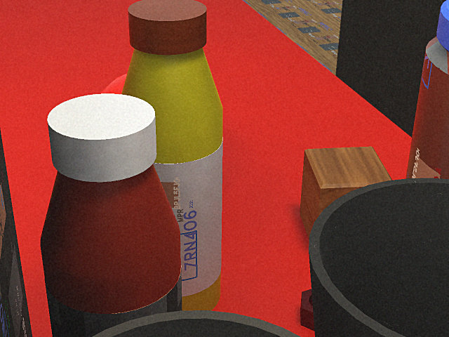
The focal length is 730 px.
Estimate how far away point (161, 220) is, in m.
0.215
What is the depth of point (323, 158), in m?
0.376
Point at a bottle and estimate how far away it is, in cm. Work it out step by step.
Position in the image: (107, 218)
Opposite edges: (45, 221), (170, 205)
Apparent size = sqrt((170 - 45)**2 + (221 - 205)**2) = 126 px
Real size ~ 3.7 cm
Depth = focal length * real size / apparent size = 730 * 3.7 / 126 = 21.4 cm
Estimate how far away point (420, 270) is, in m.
0.253
